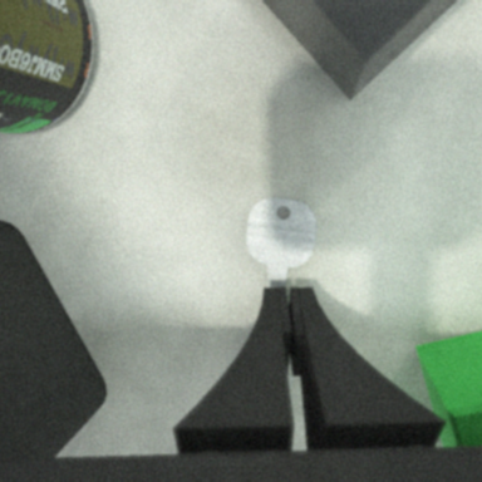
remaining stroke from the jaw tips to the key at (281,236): 0.014m.
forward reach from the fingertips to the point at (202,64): 0.041m.
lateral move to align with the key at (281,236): Left 0.001m.
